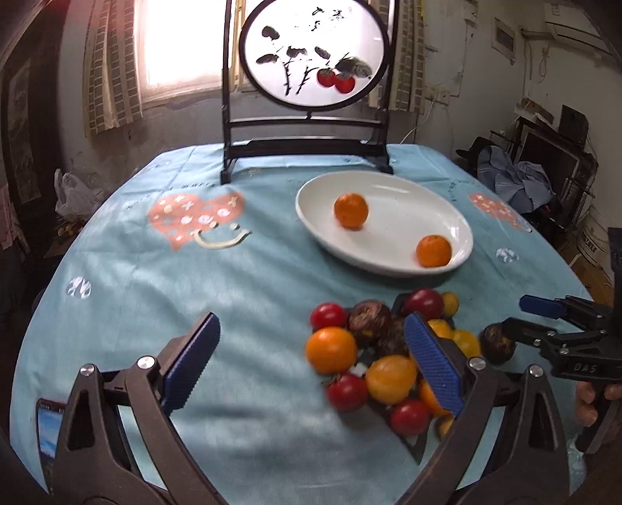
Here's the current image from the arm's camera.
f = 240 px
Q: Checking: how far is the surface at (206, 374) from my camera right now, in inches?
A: 6.3 in
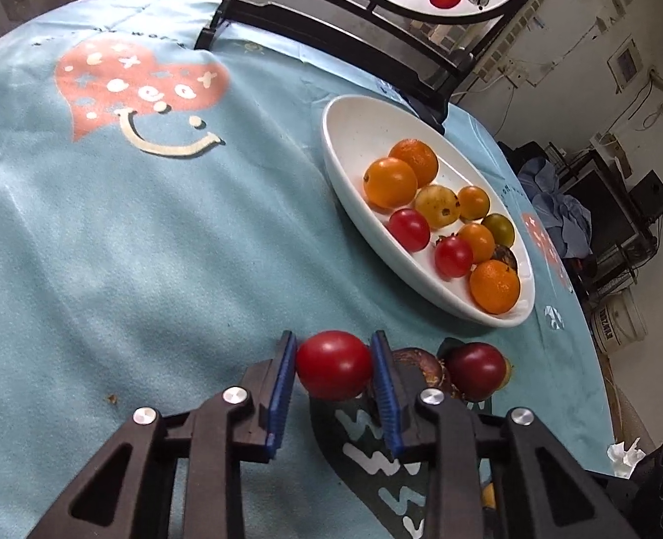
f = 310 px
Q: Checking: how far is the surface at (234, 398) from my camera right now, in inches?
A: 3.1 in
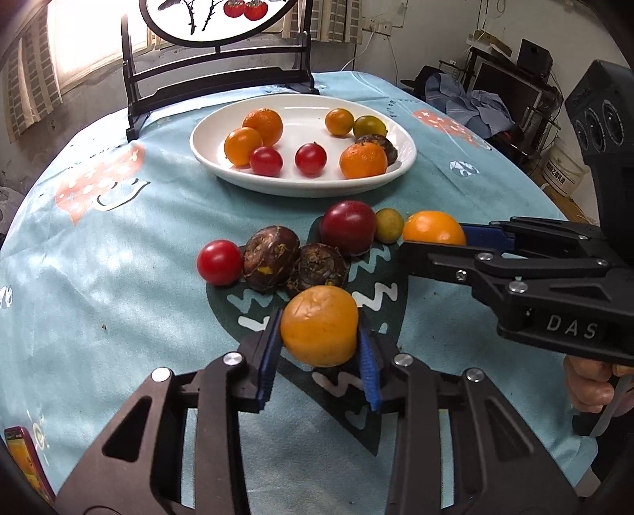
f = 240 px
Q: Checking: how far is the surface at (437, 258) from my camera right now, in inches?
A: 4.1 in
